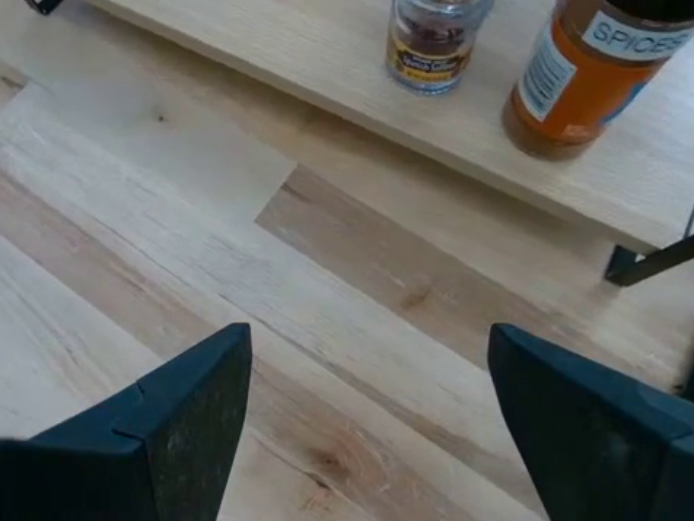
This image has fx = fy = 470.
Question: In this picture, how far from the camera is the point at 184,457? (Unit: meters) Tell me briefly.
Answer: It's roughly 0.069 metres from the lens.

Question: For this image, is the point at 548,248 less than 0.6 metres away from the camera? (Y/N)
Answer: Y.

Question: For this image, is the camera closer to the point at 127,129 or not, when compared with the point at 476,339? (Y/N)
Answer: N.

